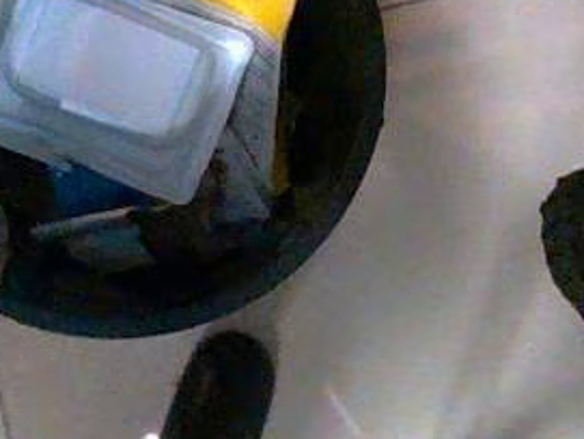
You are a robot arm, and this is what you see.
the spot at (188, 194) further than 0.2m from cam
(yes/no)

Yes

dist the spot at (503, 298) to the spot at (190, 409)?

0.242m

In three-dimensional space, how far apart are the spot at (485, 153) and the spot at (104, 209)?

0.294m

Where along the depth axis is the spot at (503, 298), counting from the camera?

0.668m

